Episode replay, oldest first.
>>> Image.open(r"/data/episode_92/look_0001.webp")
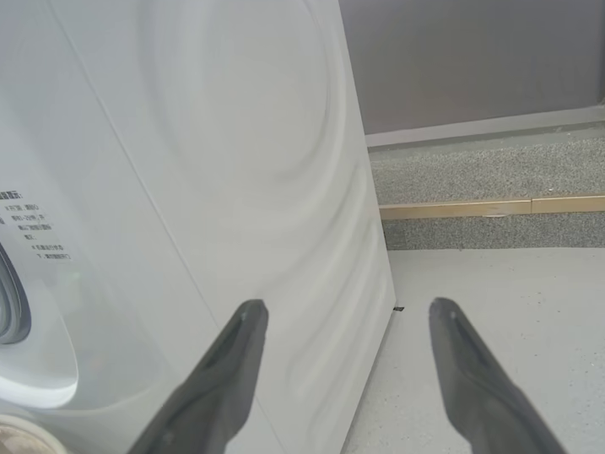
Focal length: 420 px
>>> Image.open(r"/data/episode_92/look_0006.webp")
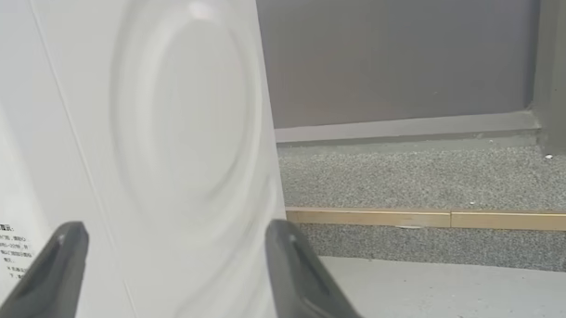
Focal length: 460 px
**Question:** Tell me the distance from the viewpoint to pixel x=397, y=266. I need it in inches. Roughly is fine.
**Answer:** 37 inches

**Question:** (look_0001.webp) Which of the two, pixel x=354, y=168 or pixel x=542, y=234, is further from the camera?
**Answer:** pixel x=542, y=234

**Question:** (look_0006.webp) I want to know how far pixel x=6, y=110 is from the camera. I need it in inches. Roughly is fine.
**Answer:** 9 inches

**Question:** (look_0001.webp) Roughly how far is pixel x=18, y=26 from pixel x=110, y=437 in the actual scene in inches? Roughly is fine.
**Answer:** 15 inches

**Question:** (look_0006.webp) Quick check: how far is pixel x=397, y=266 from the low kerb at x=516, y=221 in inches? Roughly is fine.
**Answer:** 8 inches

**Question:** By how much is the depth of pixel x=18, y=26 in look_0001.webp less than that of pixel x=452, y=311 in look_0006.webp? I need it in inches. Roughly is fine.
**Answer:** 24 inches

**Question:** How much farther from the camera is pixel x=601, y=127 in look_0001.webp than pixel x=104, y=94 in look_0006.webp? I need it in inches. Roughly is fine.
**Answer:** 23 inches

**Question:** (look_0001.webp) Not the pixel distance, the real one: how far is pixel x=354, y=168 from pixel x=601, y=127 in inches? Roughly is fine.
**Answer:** 28 inches

